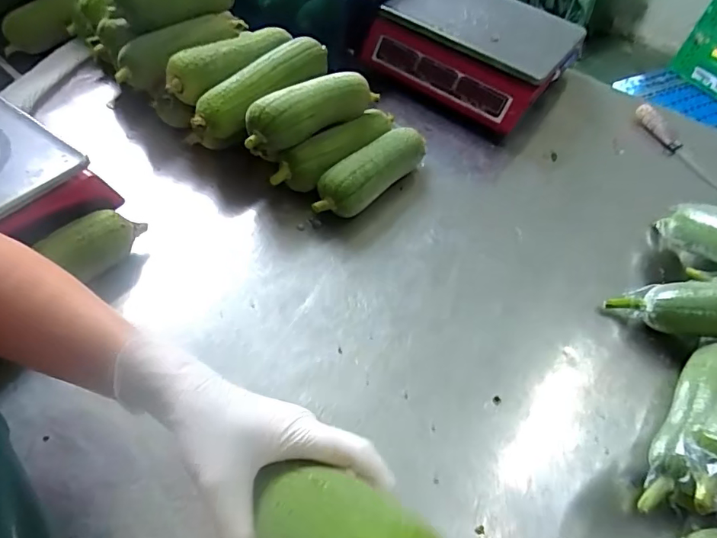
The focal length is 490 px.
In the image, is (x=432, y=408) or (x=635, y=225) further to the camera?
(x=635, y=225)

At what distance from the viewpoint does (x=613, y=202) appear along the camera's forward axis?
72.7 cm

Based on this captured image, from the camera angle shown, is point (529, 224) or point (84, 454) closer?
point (84, 454)

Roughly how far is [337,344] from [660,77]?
2.290 meters

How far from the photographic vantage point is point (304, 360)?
1.719 ft

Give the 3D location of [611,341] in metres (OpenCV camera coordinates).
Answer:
(0.289, 0.084, 0.581)

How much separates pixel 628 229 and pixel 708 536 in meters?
0.405

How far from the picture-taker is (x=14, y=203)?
466mm

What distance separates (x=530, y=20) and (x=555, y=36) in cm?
5.5

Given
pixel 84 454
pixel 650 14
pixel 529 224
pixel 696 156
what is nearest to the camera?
pixel 84 454

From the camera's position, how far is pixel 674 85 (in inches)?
84.74

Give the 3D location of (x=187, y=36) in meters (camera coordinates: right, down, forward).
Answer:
(-0.243, -0.329, 0.674)

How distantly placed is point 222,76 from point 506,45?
440 millimetres

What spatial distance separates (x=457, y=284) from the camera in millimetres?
589

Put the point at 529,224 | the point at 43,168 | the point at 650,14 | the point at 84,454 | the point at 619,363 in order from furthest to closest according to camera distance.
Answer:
the point at 650,14
the point at 529,224
the point at 619,363
the point at 43,168
the point at 84,454

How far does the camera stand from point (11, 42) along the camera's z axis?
0.757 meters

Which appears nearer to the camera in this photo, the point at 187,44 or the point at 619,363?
the point at 619,363

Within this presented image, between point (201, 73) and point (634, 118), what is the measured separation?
69.8cm

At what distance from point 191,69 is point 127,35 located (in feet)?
0.534

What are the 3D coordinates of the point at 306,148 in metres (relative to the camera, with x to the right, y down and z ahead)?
(-0.069, -0.158, 0.637)

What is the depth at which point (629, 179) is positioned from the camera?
765mm

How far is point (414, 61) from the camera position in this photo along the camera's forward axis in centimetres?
81.0

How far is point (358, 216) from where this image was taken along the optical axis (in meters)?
0.654
